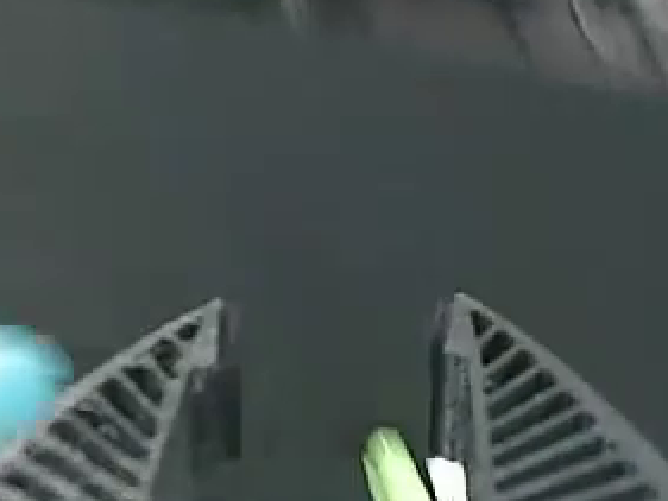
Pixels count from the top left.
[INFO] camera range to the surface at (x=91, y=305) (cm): 39
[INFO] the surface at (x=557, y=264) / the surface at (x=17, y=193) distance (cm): 21
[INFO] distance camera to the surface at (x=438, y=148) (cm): 45
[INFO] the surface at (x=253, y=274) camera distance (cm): 40
